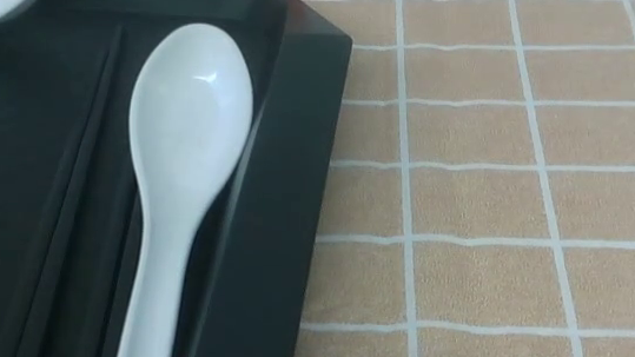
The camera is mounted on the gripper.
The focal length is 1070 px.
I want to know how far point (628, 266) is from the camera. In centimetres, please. around 34.3 cm
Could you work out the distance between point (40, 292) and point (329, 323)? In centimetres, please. around 8.9 cm
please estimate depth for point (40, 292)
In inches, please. around 12.7 in
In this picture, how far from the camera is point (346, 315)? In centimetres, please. around 32.5 cm
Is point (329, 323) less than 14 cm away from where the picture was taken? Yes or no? no
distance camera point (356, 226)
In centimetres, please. around 35.6 cm
